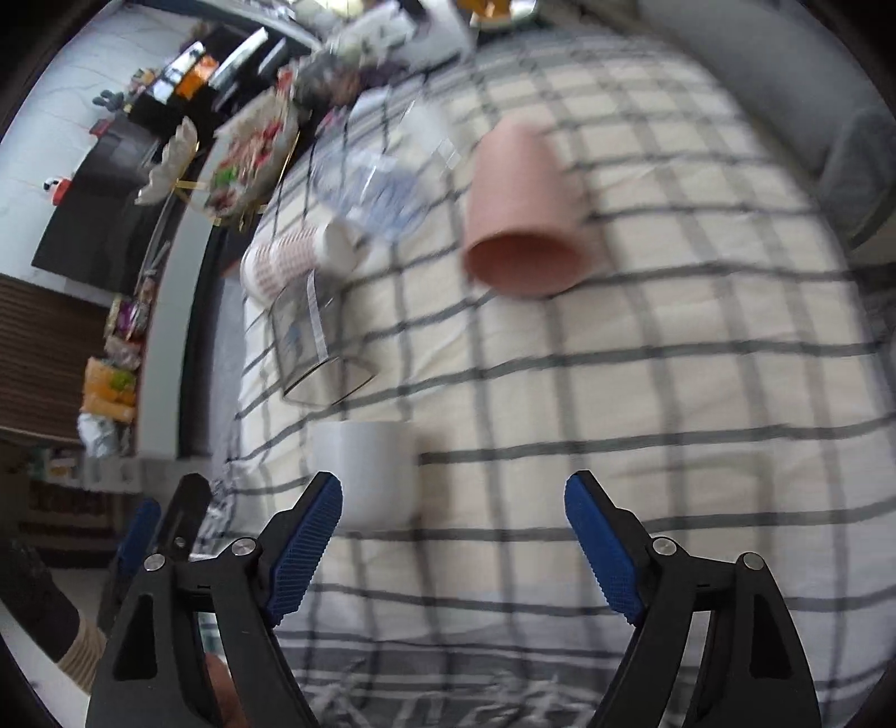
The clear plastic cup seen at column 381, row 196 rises 59mm from the table.
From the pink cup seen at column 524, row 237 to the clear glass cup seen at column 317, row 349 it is 149mm.
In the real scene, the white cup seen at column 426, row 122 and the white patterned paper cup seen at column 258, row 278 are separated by 199mm, point to point.
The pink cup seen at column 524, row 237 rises 68mm from the table.
